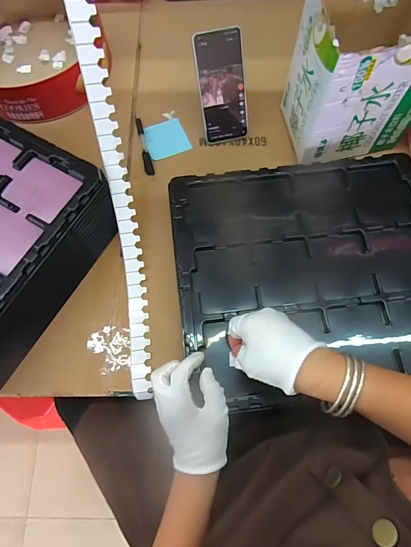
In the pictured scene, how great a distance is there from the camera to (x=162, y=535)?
380mm

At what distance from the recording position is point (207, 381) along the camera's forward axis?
39.8 cm

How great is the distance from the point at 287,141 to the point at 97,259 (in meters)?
0.396

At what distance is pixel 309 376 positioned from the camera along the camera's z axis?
1.097ft

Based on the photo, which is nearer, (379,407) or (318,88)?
(379,407)

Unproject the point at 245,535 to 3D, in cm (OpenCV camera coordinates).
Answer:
(3.6, 23.6, 29.9)

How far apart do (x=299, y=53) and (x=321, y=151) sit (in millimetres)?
148

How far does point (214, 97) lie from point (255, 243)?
273 mm

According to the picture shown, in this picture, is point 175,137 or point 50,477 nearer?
point 175,137

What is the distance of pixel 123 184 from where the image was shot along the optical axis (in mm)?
482

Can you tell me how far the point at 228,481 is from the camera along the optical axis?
381 mm

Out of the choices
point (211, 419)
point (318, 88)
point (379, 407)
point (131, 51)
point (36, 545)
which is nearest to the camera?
point (379, 407)

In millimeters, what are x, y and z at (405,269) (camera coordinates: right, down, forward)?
(280, -6, 466)

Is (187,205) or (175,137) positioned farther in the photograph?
(175,137)

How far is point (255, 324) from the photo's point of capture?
0.364m

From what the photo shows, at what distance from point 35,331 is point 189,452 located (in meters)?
0.281

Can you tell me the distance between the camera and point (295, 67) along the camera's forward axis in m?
0.520

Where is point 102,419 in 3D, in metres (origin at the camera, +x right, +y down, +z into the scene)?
(-0.162, 0.229, 0.521)

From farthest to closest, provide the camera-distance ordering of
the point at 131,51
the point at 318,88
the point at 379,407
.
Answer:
the point at 131,51 → the point at 318,88 → the point at 379,407

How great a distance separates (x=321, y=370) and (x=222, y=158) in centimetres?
41.6

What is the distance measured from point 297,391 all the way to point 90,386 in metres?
0.299

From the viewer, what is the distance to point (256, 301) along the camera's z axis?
1.488 feet

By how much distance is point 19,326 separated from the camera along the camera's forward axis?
1.492 ft
